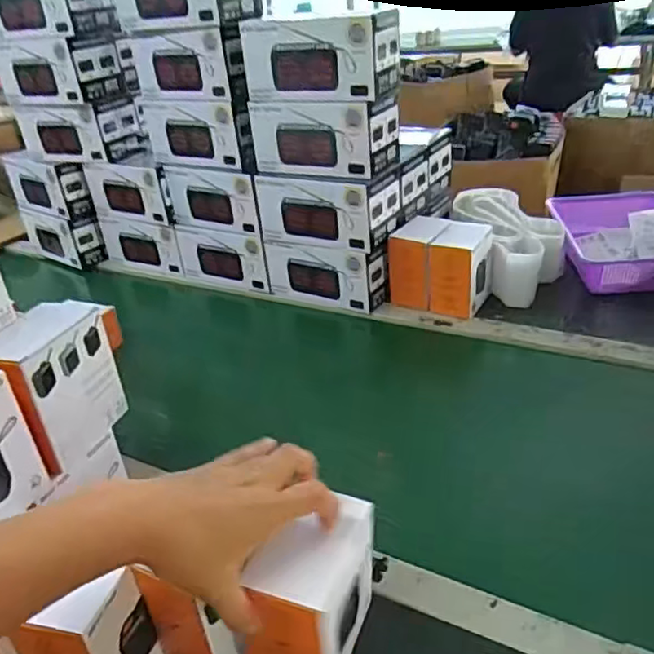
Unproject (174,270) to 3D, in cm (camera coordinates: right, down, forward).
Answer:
(-27.4, -10.1, 109.4)

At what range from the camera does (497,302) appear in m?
0.902

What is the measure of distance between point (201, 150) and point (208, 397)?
462mm

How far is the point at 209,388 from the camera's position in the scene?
1161 millimetres

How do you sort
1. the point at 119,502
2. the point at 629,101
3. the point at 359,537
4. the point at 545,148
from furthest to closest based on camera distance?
the point at 629,101, the point at 545,148, the point at 359,537, the point at 119,502

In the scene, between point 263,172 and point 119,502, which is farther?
point 263,172

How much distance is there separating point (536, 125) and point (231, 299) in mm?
1356

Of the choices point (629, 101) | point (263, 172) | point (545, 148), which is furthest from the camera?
point (629, 101)

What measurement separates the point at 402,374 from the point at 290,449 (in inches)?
20.93

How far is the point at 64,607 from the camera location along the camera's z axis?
1.233 ft

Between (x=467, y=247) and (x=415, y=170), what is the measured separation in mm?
173

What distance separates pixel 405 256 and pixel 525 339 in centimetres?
20.7

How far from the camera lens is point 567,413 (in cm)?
89.2

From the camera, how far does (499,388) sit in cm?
93.5

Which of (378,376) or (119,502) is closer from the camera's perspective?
(119,502)

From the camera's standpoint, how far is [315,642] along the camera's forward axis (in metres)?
0.398

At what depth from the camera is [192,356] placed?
1155 millimetres

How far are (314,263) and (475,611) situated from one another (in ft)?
1.868

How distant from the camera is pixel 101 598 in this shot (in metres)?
0.398

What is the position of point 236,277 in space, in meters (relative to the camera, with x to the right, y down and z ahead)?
(-0.152, -0.083, 1.021)

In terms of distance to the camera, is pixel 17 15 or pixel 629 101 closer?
pixel 17 15

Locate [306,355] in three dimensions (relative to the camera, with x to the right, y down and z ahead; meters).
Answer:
(-0.035, 0.048, 1.033)

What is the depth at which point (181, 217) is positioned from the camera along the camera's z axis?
1026 mm
